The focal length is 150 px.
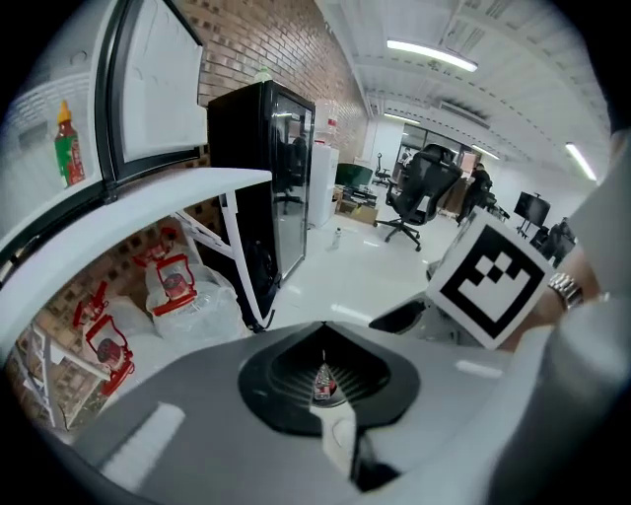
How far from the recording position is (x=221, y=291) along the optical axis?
1.258ft

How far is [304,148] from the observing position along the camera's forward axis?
2.250ft

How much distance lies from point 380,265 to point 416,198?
2.526ft

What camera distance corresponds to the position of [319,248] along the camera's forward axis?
1376 mm

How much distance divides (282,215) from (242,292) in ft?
1.35

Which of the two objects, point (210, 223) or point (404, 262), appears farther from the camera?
point (404, 262)

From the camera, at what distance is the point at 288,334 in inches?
3.31

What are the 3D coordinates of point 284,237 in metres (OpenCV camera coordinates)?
(-0.193, -0.075, 0.809)

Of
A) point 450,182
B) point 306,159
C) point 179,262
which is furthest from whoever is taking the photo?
point 450,182

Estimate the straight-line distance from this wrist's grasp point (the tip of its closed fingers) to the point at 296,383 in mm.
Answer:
51

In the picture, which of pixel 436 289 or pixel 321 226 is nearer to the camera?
pixel 436 289

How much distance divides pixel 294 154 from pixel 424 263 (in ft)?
5.11

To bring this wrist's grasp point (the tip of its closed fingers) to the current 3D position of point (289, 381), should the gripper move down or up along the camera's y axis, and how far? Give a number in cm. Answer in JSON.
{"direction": "down", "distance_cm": 1.9}

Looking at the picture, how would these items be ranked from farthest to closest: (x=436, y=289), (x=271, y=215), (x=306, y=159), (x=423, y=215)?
(x=423, y=215) → (x=306, y=159) → (x=271, y=215) → (x=436, y=289)

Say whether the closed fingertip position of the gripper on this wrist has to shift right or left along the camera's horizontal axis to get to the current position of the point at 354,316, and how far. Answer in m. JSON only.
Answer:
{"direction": "right", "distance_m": 0.205}

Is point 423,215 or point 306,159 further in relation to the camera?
point 423,215

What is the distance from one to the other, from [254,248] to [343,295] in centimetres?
64.3

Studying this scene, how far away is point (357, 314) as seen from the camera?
866 millimetres

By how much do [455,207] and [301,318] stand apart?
4.65 m

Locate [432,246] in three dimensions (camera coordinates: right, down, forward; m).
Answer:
(1.520, -0.063, 1.734)

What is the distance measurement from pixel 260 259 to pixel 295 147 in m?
0.56

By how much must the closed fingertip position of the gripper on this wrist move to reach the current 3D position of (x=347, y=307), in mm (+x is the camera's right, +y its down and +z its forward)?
(170, 304, 791)

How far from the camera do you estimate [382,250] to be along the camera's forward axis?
58.53 inches

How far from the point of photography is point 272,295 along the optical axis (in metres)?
0.78

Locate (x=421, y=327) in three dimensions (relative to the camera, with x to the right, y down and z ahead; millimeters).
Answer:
(89, 67, 107)

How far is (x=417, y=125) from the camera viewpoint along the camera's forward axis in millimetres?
3697

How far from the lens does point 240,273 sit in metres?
0.47
